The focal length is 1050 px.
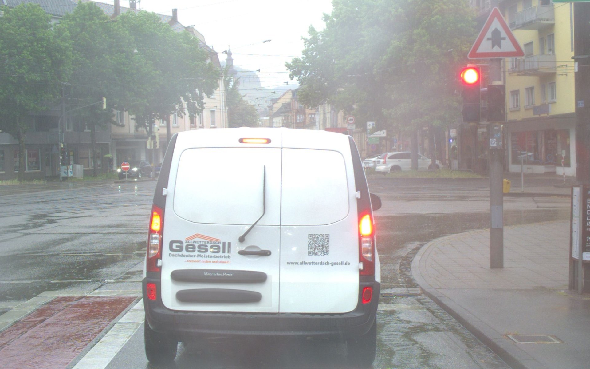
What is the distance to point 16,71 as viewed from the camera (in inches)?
3035

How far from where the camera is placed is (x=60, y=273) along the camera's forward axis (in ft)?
24.2

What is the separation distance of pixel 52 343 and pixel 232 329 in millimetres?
2327

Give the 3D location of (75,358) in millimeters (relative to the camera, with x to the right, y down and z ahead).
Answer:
(-1716, 1388, 8307)

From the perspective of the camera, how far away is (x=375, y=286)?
7.38 meters

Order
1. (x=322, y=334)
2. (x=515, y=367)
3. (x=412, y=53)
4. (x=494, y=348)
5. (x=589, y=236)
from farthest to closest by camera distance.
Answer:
1. (x=412, y=53)
2. (x=589, y=236)
3. (x=494, y=348)
4. (x=515, y=367)
5. (x=322, y=334)

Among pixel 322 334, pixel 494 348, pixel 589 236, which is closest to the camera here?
pixel 322 334

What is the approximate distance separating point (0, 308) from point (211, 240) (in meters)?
4.47

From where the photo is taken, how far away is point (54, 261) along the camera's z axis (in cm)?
740

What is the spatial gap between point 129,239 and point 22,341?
221 centimetres

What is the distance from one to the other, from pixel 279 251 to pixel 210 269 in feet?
1.64

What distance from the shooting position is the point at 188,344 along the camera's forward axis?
7448mm

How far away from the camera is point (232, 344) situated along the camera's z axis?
24.2 feet

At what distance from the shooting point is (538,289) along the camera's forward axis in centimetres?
1261

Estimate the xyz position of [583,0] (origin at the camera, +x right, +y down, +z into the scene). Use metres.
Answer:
(3.29, -2.03, 11.94)

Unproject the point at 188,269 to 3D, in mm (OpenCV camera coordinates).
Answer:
(-737, 624, 7439)

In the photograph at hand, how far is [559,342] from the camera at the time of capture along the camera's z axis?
878cm

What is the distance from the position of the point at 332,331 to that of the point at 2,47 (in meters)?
72.6

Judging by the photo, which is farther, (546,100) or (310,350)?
(546,100)

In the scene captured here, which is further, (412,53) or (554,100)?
(412,53)

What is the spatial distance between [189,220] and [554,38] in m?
6.41

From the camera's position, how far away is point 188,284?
24.5ft

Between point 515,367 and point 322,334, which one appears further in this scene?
point 515,367
